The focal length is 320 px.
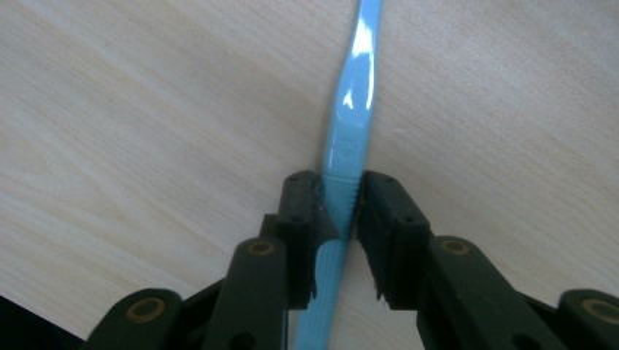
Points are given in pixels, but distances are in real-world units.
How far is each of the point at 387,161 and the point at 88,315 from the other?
0.473ft

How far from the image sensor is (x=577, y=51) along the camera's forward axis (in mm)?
96

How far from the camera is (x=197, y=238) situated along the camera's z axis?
0.12 m

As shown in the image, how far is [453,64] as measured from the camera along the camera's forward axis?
0.327 feet

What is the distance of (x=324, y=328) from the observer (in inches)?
4.41

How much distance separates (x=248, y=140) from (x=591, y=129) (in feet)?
0.37

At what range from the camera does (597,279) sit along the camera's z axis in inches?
4.62

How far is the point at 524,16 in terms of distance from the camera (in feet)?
0.31

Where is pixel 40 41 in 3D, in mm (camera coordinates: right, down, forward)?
(-90, -45, 106)

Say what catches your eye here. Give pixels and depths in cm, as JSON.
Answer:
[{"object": "toothbrush", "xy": [354, 110], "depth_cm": 10.0}]

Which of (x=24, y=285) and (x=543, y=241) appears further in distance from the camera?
(x=24, y=285)

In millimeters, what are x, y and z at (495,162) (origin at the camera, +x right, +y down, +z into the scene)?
(64, -4, 107)

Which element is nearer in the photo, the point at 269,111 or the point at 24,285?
the point at 269,111

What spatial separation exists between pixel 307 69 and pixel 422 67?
0.04m

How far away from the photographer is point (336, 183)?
90 millimetres

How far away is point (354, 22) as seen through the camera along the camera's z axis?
0.10 m

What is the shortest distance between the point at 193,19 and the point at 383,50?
61 millimetres
